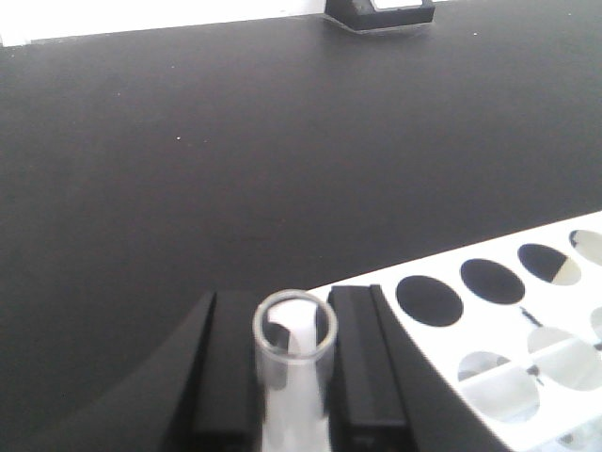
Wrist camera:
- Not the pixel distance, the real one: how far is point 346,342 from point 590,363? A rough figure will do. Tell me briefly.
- The distance of point 346,342 from point 590,363 is about 109 mm.
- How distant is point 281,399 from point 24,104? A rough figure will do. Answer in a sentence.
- Point 281,399 lies at a distance from point 24,104 of about 457 mm.
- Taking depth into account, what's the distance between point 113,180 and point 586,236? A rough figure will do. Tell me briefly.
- Straight-line distance, point 113,180 to point 586,236: 313 mm.
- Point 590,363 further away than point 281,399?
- yes
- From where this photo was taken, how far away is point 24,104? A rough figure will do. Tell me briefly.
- Point 24,104 is at a depth of 447 mm.
